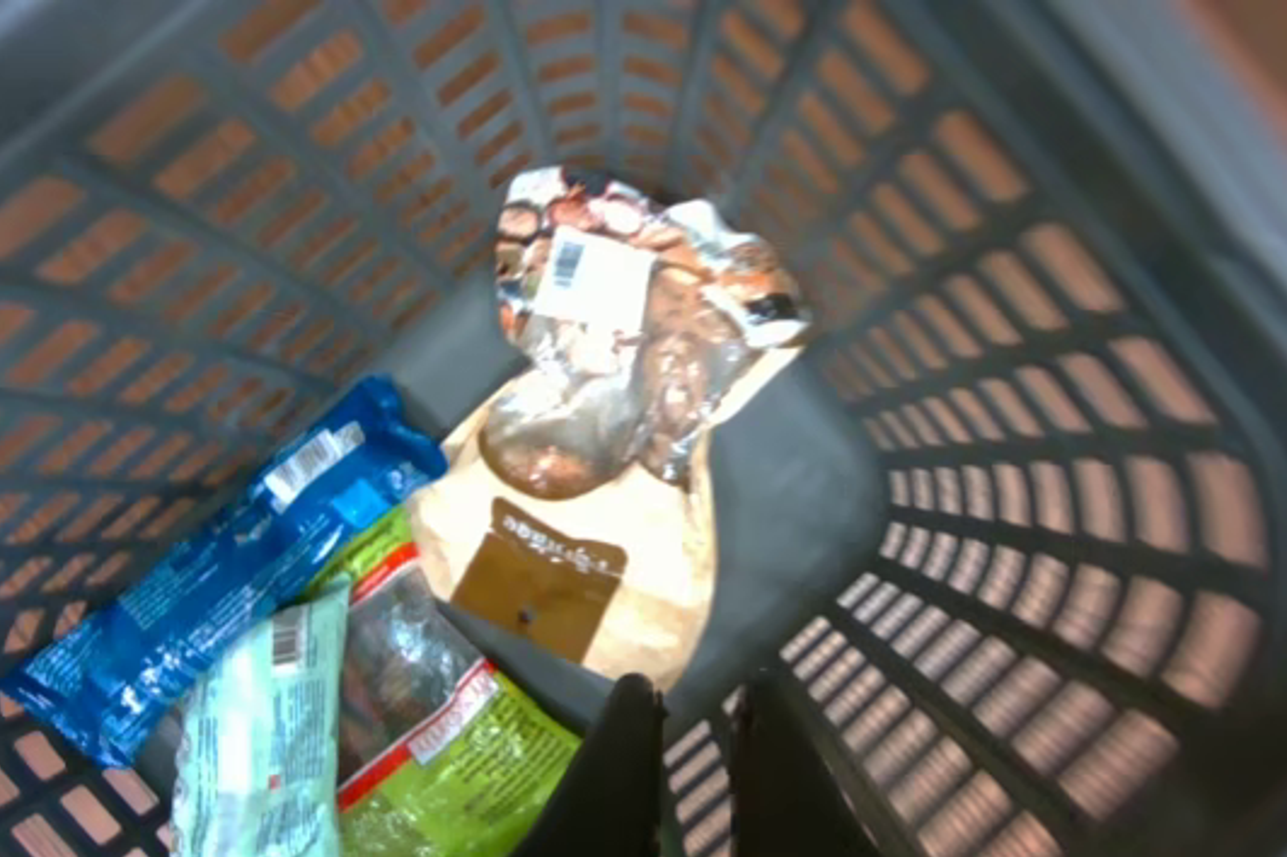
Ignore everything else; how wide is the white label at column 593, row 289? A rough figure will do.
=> Approximately 5 cm.
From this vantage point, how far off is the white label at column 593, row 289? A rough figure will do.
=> I'd estimate 35 cm.
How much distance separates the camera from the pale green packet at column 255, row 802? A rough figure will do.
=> About 32 cm from the camera.
